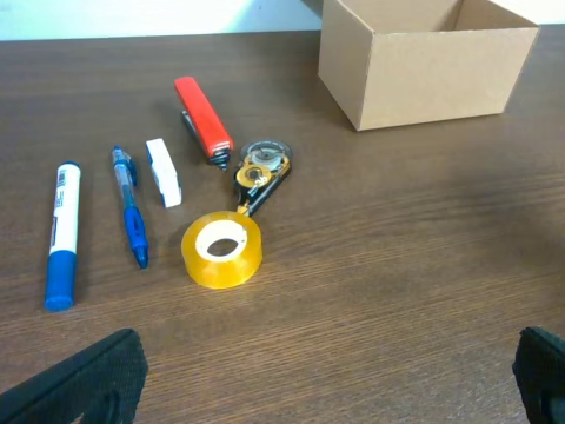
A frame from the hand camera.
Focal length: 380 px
Ignoring left-right and up-down, how far ahead of the fingers along the gripper's pointing direction is the white-and-blue marker? Answer in a sentence. -> The approach-axis offset between the TCP and the white-and-blue marker is 13.3 centimetres.
From where this photo was taken, how far away is the yellow tape roll? Answer in a sentence. -> The distance from the camera to the yellow tape roll is 25.0 centimetres.
What's the sideways correction so the jaws line up with the white-and-blue marker? Answer in a sentence. -> Taken left-right from the claw, the white-and-blue marker is located 17.6 centimetres to the left.
How far do the fingertips need to slide left or right to match up with the yellow tape roll? Answer in a sentence. -> Compared with the fingertips, the yellow tape roll sits off to the side by 7.5 centimetres to the left.
Along the direction of approach, how far does the blue pen at column 126, row 176 lie ahead of the tips? Answer in a sentence. -> Along the tool axis, the blue pen at column 126, row 176 sits beyond the tool tip by 22.3 centimetres.
